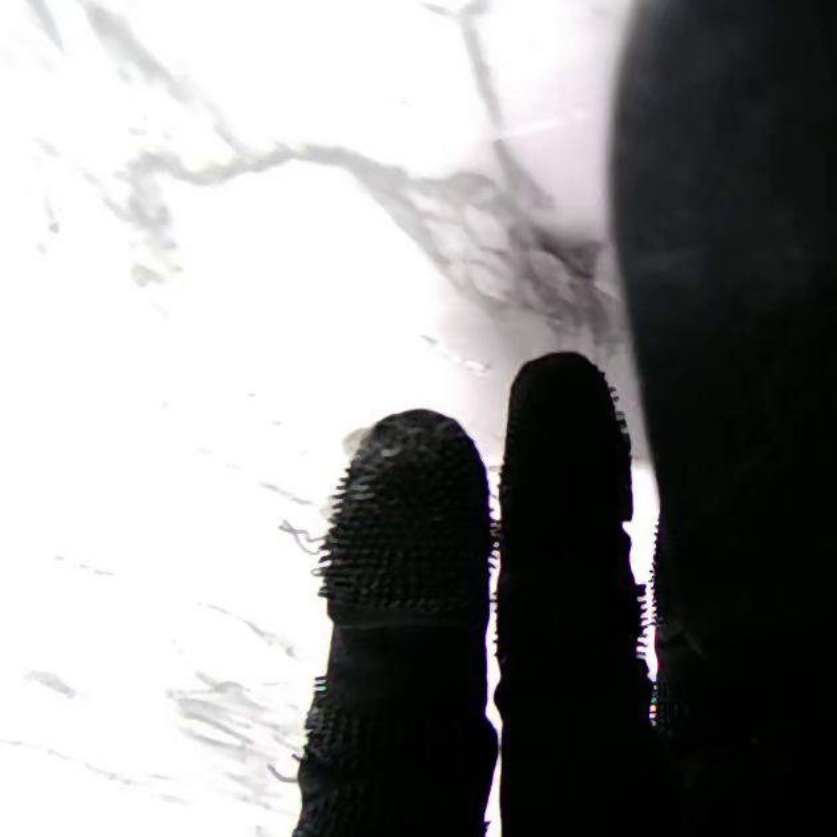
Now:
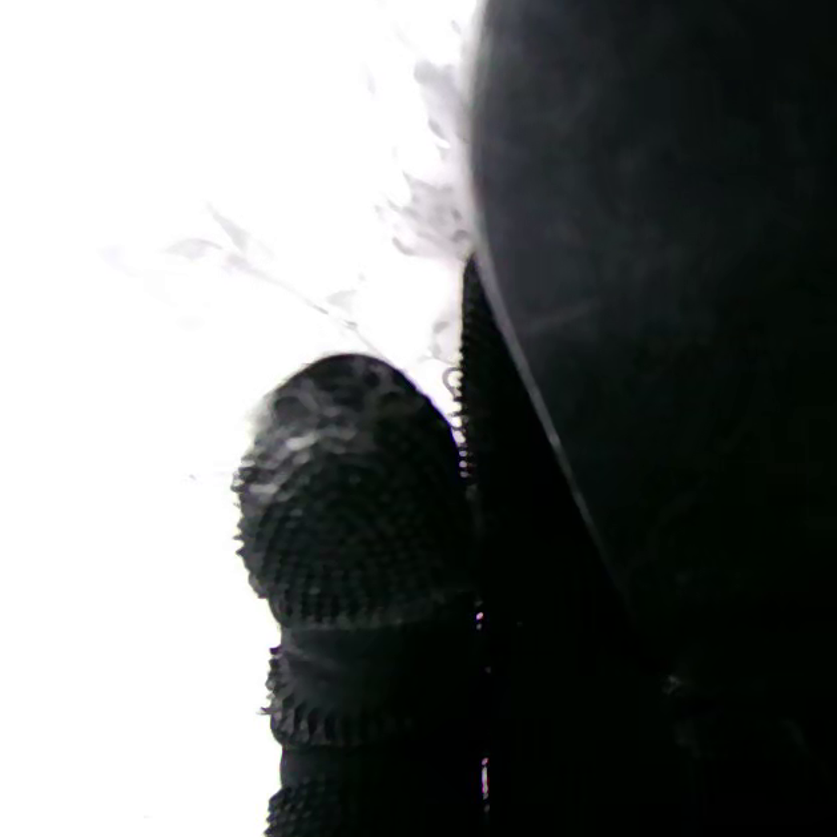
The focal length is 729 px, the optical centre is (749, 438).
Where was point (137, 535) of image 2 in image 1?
[320, 456]
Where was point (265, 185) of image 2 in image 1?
[563, 135]
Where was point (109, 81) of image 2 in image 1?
[463, 21]
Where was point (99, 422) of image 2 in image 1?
[329, 341]
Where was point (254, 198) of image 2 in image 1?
[549, 146]
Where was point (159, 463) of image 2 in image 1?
[366, 388]
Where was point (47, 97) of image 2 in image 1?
[402, 28]
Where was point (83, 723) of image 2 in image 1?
[197, 635]
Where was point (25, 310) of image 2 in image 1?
[306, 224]
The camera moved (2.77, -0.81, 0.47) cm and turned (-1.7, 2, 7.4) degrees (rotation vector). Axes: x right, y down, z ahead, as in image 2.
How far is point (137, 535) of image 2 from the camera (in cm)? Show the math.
Same point in image 1: (320, 456)
Lens distortion: small
With the camera's turn undone = (320, 456) rotated by (1.7, -2, -7.4) degrees = (290, 492)
Disparity in x = 290 − 137 = 153 px
Pixels from centre = 290 − 749 = -459 px
Depth = (focal length × move right − pixels from centre × move ahead) / disparity = (729 × 2.77 − (-459) × 0.47) / 153 = (2019.33 − (-215.73)) / 153 = 2235.06 / 153 = 14.6 cm
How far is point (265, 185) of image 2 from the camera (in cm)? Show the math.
Same point in image 1: (563, 135)
Lens distortion: small
With the camera's turn undone = (563, 135) rotated by (1.7, -2, -7.4) degrees = (493, 135)
Disparity in x = 493 − 265 = 228 px
Pixels from centre = 493 − 749 = -256 px
Depth = (focal length × move right − pixels from centre × move ahead) / disparity = (729 × 2.77 − (-256) × 0.47) / 228 = (2019.33 − (-120.32)) / 228 = 2139.65 / 228 = 9.4 cm
